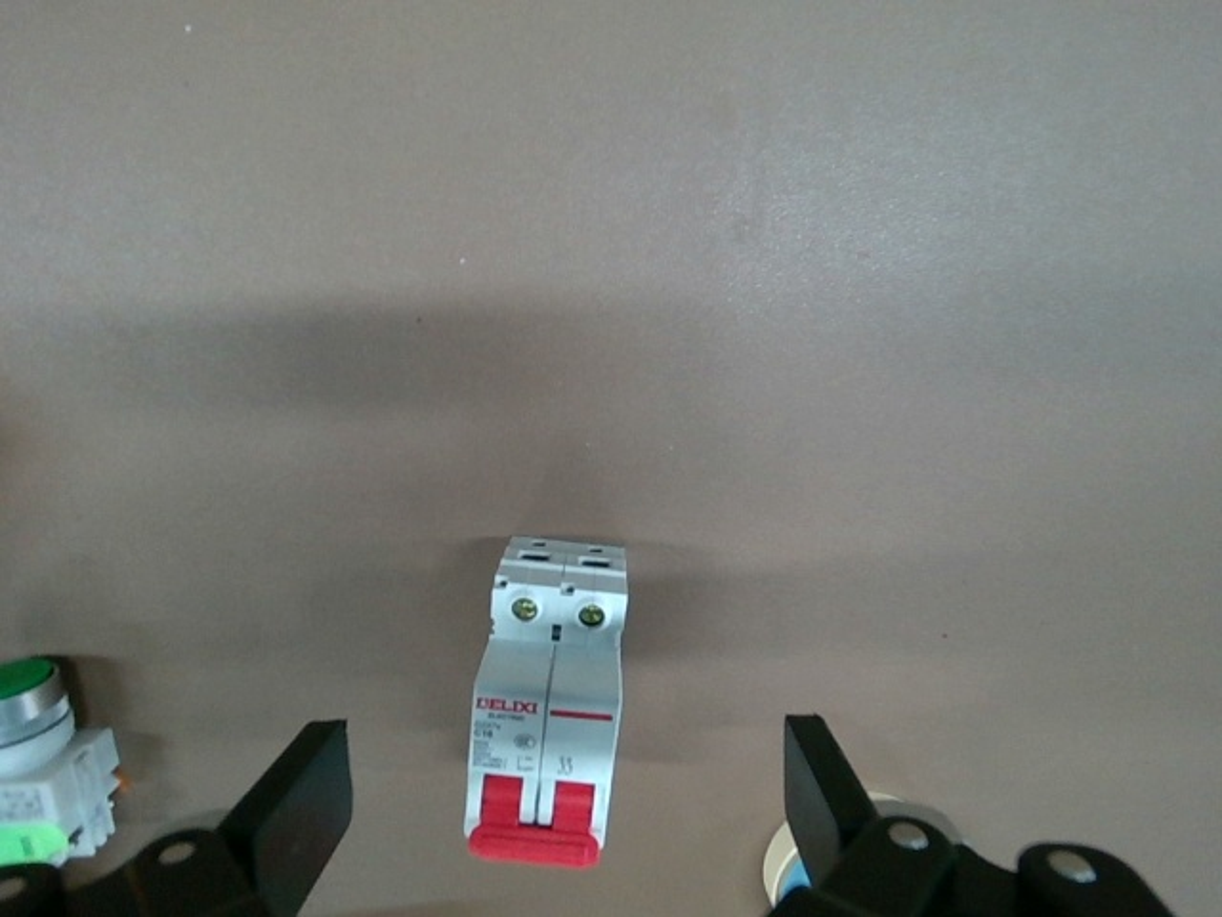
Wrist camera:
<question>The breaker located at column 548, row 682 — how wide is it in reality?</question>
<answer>Around 3.6cm, I'd say.</answer>
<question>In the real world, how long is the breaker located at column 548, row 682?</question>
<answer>I'd put the breaker located at column 548, row 682 at 8.8cm.</answer>
